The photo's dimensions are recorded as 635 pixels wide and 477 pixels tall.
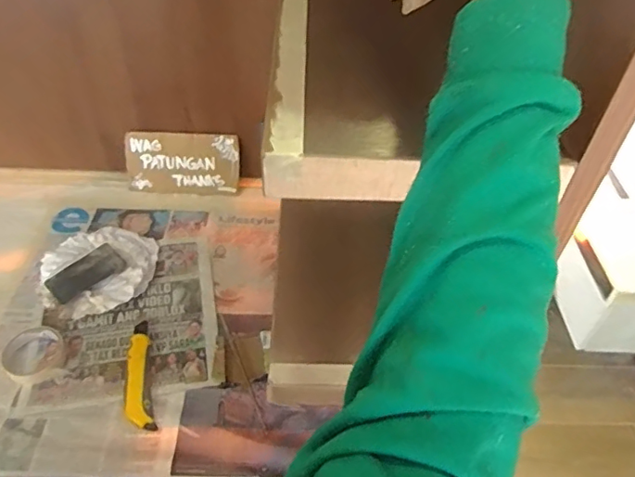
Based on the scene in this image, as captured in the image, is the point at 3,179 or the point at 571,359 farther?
the point at 571,359

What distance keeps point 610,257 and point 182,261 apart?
4.027 feet

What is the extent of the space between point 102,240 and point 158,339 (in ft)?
0.738

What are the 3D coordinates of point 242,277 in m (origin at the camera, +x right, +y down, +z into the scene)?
(-0.131, 0.067, 0.922)

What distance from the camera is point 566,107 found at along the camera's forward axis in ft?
0.762

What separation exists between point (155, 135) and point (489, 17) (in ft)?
2.888

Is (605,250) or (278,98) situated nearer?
(278,98)

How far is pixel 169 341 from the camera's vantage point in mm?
824

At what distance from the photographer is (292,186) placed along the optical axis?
345 mm

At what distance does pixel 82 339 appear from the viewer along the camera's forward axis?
821 millimetres

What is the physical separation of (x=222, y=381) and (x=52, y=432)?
0.762 feet

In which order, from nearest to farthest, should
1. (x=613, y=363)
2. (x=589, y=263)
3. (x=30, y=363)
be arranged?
1. (x=30, y=363)
2. (x=589, y=263)
3. (x=613, y=363)

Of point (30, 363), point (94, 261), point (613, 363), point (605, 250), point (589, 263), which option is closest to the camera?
point (30, 363)

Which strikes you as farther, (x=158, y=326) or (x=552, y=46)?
(x=158, y=326)

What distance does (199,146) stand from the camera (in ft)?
3.378

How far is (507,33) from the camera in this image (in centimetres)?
23.1

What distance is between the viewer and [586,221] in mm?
1597

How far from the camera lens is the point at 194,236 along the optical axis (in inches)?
38.44

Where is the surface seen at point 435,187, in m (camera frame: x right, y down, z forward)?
(0.054, -0.023, 0.245)

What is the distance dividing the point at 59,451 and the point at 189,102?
2.014 ft

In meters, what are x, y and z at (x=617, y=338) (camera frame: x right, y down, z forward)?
(0.791, 0.263, 1.396)

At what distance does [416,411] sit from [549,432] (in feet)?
5.206

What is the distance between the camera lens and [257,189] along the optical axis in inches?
42.17
